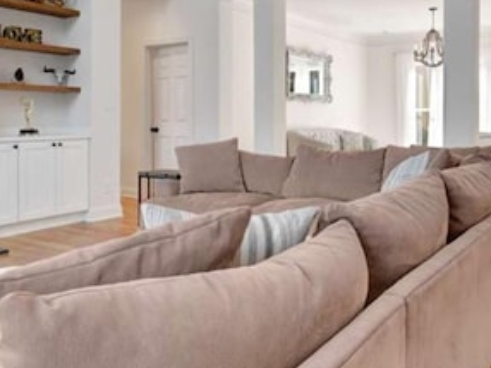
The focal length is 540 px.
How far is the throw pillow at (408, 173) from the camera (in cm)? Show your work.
Edges: (383, 181), (429, 159)
Physical size ~ 29.9 cm
Size in pixels = sqrt((429 - 383)**2 + (181 - 159)**2) = 51 px
Distance from the camera = focal length * physical size / size in pixels = 540 * 29.9 / 51 = 316.6 cm
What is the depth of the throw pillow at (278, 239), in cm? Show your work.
Edges: (238, 250), (320, 214)
Physical size ~ 22.5 cm
Size in pixels = sqrt((320 - 238)**2 + (250 - 214)**2) = 90 px
Distance from the camera = focal length * physical size / size in pixels = 540 * 22.5 / 90 = 135.0 cm
